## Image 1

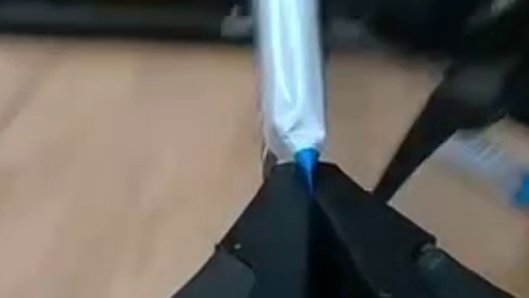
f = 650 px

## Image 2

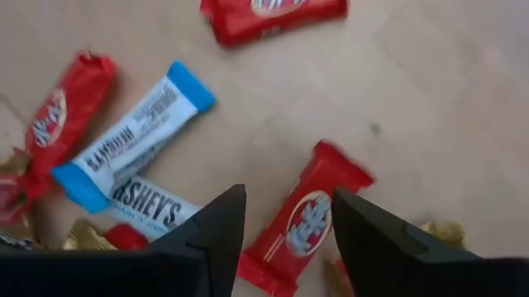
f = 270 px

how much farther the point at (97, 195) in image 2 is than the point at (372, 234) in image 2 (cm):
6.8
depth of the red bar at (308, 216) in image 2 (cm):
14.4
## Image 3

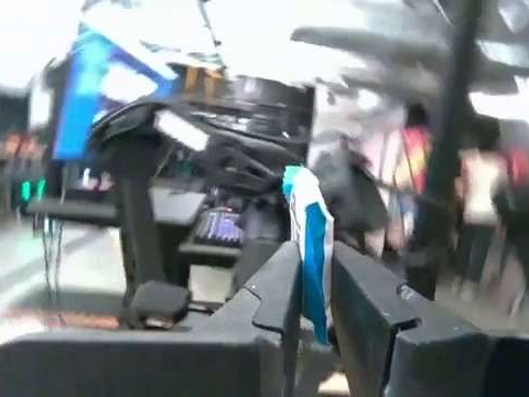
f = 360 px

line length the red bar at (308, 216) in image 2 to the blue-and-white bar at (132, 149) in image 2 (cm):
10.1
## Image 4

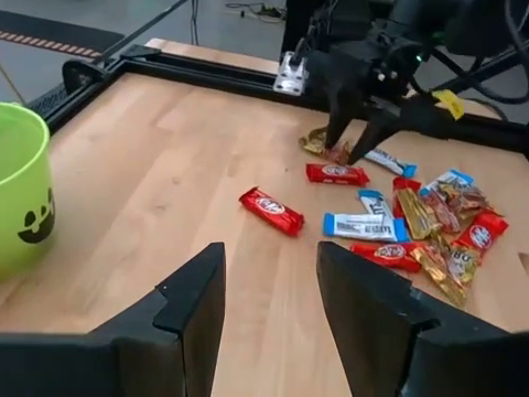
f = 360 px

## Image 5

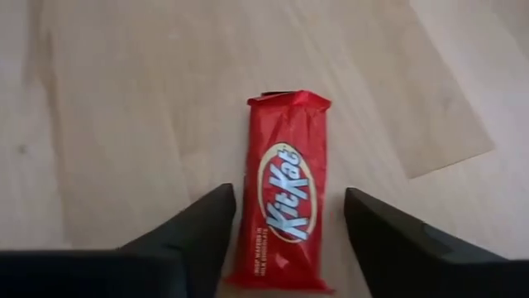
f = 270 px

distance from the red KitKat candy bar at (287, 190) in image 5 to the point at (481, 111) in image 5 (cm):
10.6
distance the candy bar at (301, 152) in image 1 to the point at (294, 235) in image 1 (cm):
3.0
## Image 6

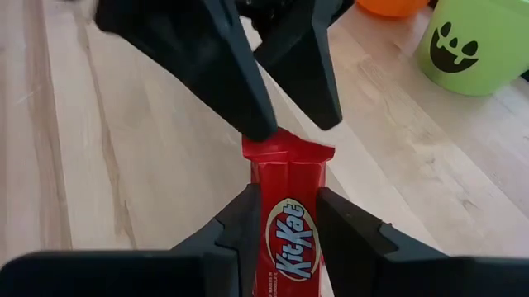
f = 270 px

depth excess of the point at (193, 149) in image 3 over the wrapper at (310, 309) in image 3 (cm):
29.6
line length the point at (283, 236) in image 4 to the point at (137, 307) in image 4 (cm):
35.3
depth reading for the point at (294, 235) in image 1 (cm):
8.0
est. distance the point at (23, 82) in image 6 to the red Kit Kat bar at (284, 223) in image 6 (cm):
36.6
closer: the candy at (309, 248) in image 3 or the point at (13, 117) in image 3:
candy at (309, 248) in image 3
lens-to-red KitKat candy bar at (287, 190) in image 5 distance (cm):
9.6
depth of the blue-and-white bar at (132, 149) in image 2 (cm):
14.4
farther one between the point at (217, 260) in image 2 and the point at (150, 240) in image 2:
point at (150, 240) in image 2
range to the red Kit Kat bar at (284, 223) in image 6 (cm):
10.3
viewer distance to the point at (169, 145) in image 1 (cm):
46.7
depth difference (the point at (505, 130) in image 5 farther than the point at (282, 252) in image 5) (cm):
3.4
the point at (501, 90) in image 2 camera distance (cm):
15.0
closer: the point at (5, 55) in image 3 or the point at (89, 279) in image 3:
point at (89, 279) in image 3
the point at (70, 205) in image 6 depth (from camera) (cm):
23.4
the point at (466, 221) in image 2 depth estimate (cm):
14.9
